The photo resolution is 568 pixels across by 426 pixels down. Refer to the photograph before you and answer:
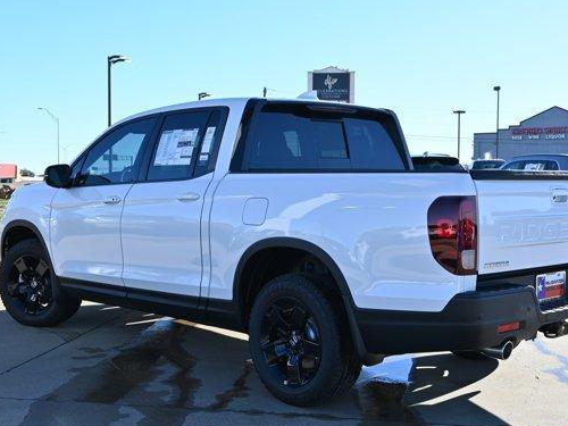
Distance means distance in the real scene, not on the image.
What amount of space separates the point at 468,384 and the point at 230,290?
72.3 inches

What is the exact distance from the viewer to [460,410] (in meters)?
4.40

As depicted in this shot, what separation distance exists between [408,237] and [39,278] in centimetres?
427

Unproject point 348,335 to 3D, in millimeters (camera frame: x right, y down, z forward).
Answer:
(387, 740, 4210)

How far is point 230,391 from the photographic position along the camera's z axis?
481cm

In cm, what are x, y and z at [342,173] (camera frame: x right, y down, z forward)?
(34, -23, 412)

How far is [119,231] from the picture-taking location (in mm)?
5530

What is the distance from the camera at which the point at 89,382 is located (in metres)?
4.99

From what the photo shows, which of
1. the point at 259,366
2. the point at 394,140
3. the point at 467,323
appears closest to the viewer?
the point at 467,323

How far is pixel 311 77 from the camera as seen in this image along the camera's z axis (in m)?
35.4

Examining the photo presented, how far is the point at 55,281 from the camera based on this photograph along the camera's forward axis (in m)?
6.32

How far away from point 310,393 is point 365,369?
1.20 metres

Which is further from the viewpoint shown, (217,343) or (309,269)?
(217,343)

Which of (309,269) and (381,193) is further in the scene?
(309,269)

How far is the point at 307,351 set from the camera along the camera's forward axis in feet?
14.4

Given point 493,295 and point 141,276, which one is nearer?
point 493,295

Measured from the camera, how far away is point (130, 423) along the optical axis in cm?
418

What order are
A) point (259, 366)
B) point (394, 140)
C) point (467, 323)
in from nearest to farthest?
point (467, 323)
point (259, 366)
point (394, 140)

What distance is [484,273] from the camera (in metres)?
3.80

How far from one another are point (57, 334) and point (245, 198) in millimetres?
2893

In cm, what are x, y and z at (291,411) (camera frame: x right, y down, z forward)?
(5, 125, 438)

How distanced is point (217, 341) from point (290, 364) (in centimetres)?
185

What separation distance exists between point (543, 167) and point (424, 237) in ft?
36.9
